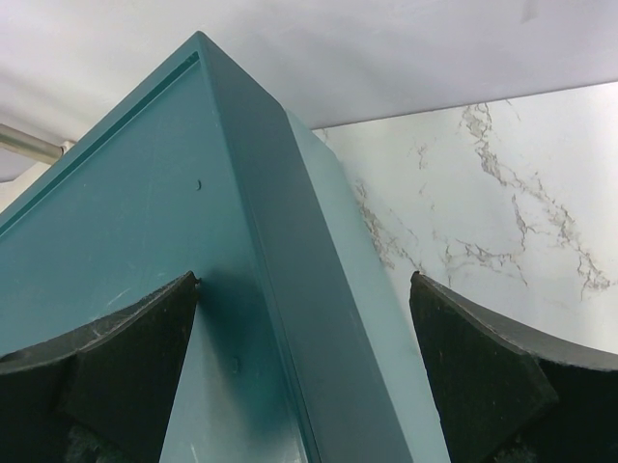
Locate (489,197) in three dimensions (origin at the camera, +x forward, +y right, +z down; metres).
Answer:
(0.259, 0.125, -0.024)

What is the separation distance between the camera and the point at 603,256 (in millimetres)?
219

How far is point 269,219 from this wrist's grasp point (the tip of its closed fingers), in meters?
0.031

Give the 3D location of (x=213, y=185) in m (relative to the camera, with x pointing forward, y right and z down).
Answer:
(0.158, -0.039, -0.020)

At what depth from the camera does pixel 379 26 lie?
0.731ft

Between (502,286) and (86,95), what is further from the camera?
(86,95)

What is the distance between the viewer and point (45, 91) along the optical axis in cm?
34.9

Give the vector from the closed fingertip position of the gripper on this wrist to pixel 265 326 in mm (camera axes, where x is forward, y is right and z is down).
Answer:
(-19, -13, 12)

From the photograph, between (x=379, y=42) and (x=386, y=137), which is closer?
(x=379, y=42)

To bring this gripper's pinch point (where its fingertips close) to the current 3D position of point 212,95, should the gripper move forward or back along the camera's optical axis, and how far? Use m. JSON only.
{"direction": "forward", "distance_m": 0.025}

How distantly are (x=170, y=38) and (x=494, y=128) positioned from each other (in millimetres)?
236

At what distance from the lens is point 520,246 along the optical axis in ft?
0.794

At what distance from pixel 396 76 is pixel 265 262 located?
0.192 meters

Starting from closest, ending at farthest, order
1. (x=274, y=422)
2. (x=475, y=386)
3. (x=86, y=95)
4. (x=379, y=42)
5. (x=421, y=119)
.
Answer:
(x=475, y=386)
(x=274, y=422)
(x=379, y=42)
(x=421, y=119)
(x=86, y=95)

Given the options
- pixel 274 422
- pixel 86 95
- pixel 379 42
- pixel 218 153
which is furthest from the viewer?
pixel 86 95

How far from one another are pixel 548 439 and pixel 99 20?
312 mm

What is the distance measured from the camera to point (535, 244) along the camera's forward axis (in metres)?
0.238

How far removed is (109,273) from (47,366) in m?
0.120

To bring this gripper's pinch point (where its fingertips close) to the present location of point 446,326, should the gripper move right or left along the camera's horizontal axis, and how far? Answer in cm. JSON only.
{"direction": "right", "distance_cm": 4.4}

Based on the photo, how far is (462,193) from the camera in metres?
0.269

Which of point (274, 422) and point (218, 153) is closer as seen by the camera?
point (274, 422)

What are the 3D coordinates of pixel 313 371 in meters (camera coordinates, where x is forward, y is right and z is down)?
(0.133, 0.002, 0.049)

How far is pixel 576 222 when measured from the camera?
0.754ft

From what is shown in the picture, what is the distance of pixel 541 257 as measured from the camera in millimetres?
235

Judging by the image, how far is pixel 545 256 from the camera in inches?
9.21

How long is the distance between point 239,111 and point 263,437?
0.474 feet

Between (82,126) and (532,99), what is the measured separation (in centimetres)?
43.5
